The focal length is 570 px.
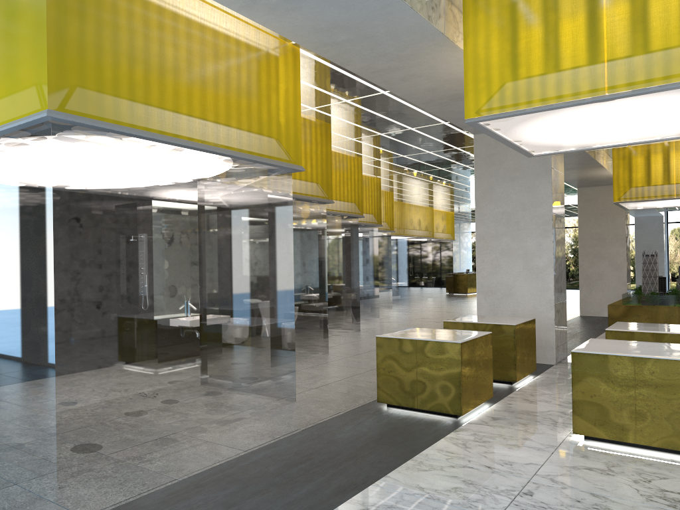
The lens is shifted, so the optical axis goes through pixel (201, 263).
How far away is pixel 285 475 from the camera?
617cm

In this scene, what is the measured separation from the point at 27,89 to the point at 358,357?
1047cm

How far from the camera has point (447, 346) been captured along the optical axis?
27.0 feet

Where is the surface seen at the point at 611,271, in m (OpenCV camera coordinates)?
(16.67, 0.31, 23.10)

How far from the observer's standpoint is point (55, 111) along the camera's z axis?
5.94 meters

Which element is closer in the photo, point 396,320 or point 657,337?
point 657,337

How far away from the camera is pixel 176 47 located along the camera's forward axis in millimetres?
7323

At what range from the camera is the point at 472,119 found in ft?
24.3

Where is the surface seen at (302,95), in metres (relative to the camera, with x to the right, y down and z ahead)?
(2.16, -3.59, 12.12)

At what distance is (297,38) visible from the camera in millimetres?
7711

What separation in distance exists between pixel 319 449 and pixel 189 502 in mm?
2200

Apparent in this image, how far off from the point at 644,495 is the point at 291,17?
6376 mm

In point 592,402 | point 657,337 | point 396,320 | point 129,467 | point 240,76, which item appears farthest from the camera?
point 396,320

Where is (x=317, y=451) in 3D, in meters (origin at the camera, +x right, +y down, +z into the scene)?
(1.39, 2.30, 6.93)

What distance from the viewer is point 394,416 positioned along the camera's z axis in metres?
8.51

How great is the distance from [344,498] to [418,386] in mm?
3534

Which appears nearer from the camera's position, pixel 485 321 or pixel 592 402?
pixel 592 402

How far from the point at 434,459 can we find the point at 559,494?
130 centimetres

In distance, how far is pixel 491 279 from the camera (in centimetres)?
1340

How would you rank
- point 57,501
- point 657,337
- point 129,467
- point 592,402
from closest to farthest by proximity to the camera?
1. point 57,501
2. point 129,467
3. point 592,402
4. point 657,337

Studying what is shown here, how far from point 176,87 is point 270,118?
6.84 ft

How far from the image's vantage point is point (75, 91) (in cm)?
615

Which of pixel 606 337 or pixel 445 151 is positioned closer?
pixel 606 337
